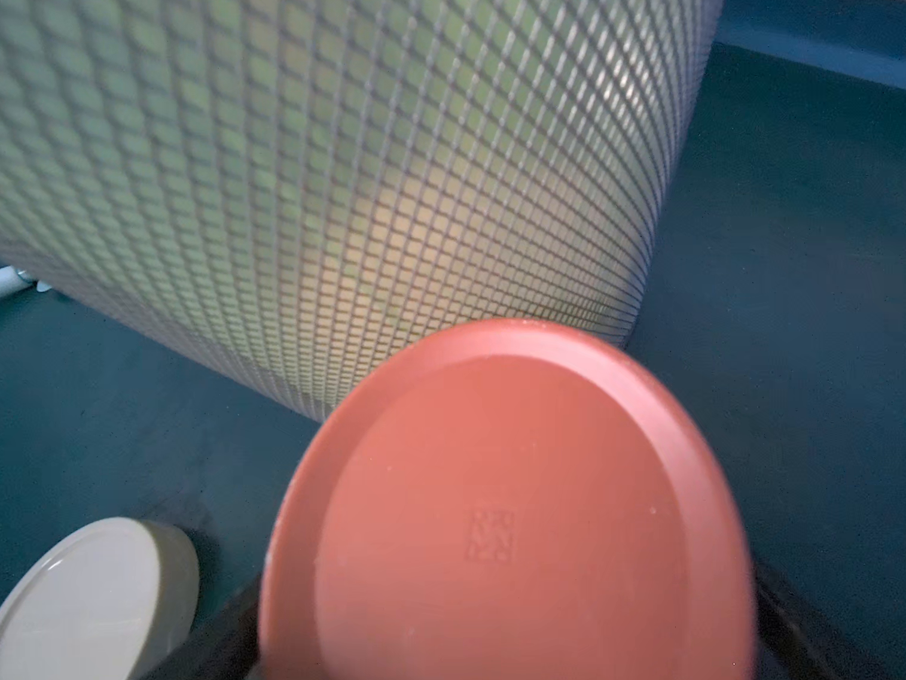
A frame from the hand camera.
Query: From the wrist camera view, how far is the lid at (x=511, y=549) from the fingertips?
Result: About 3.6 centimetres
